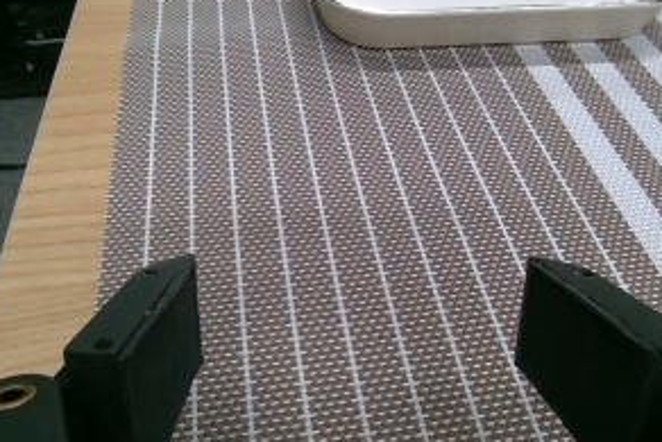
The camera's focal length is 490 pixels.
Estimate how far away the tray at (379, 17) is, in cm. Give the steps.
Real size ≈ 12.6 cm
Edges: (323, 18), (654, 18)
Size in pixels = 654 - 323 = 331 px
Depth = focal length · real size / size in pixels = 490 · 12.6 / 331 = 18.7 cm
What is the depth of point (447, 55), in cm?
19.0
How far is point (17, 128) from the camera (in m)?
1.111
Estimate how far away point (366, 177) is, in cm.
15.4
